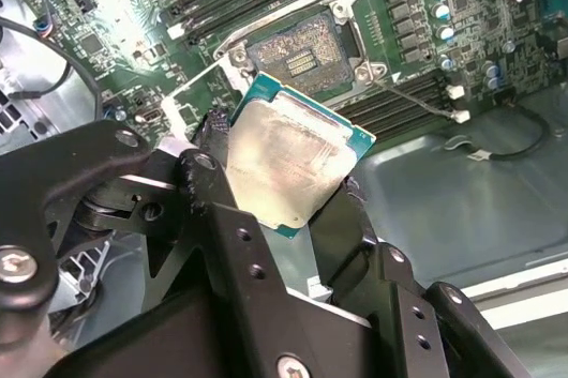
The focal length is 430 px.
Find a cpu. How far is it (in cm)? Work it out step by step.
Position in the image: (289, 156)
Opposite edges: (231, 128), (335, 189)
Size in pixels = √((335 − 231)² + (189 − 128)²) = 121 px
Physical size ≈ 4.1 cm
Depth = focal length × physical size ÷ size in pixels = 430 × 4.1 ÷ 121 = 14.6 cm
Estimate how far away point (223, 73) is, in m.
0.294
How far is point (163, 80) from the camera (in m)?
0.298
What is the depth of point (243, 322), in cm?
6.6
